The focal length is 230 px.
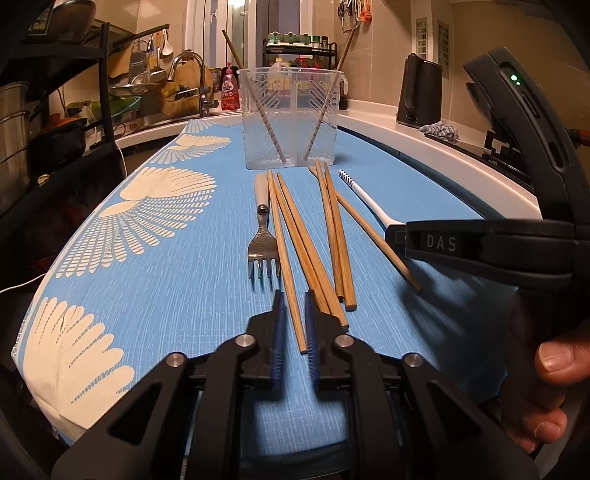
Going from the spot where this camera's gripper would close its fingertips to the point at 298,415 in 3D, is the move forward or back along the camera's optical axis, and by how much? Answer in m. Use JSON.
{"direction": "back", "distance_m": 0.054}

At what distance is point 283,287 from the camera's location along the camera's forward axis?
13.9cm

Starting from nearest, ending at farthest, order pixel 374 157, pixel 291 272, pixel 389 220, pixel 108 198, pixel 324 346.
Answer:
pixel 324 346 → pixel 291 272 → pixel 389 220 → pixel 108 198 → pixel 374 157

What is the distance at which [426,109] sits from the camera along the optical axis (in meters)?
0.526

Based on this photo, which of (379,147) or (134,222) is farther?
(379,147)

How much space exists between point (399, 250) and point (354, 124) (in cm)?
52.2

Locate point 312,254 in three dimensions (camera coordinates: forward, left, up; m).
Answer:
(0.160, -0.012, -0.010)

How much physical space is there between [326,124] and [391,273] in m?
0.262

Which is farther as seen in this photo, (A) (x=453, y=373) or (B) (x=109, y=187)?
(B) (x=109, y=187)

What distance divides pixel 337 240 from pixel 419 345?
0.312 feet

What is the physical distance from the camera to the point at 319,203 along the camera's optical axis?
0.765 feet

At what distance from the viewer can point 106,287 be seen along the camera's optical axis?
0.124m

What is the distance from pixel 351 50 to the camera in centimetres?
80.6

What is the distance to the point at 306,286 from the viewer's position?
0.140 meters

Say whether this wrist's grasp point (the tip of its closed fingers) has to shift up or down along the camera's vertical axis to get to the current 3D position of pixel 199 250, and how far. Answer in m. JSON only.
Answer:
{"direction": "up", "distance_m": 0.027}

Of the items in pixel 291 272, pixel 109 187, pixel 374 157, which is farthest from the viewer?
pixel 109 187

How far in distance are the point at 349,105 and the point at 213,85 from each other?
0.744 meters

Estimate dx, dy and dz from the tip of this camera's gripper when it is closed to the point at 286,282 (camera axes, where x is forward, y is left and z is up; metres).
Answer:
(0.009, 0.005, 0.009)

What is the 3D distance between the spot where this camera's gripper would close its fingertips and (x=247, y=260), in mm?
52

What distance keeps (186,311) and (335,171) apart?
27.4cm

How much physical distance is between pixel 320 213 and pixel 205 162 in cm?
25.9

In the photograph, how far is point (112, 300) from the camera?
0.383 feet

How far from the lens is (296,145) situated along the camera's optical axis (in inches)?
12.72

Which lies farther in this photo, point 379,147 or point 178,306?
point 379,147

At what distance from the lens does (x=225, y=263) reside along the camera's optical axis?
0.520 feet

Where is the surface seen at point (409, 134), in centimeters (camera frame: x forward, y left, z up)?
(40.1, -24.2, 22.6)

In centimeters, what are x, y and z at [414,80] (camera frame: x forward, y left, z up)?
(47.4, -34.9, 46.8)
